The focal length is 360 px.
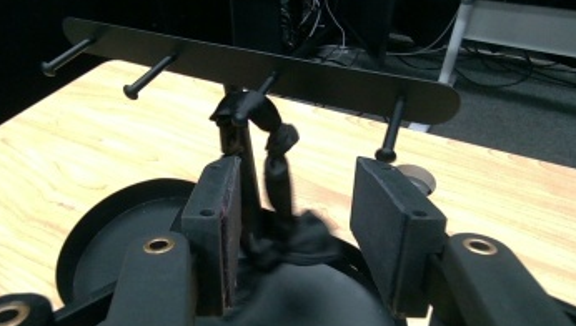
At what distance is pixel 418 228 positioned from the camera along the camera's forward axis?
7.3cm

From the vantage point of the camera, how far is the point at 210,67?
0.689ft

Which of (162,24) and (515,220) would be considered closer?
(515,220)

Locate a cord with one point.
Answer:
(275, 153)

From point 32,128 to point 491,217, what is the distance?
1.889ft

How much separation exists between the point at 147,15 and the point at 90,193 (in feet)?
4.047

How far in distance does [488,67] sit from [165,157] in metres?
1.768

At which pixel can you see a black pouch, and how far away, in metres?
(303, 240), 0.246 metres

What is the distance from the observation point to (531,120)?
1.452 metres

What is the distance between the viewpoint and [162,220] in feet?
1.166

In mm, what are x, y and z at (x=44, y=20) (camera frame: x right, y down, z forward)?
(-718, -419, 1031)

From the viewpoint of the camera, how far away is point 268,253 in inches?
9.52

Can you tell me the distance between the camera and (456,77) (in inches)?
67.05

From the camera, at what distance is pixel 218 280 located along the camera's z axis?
7.3 cm

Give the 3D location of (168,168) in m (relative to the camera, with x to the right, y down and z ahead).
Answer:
(-0.139, 0.007, 0.414)

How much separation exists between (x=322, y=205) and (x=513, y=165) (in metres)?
0.209

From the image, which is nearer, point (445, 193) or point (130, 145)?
point (445, 193)

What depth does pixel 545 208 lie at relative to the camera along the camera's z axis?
34.9 centimetres

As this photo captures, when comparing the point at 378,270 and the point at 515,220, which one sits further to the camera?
the point at 515,220
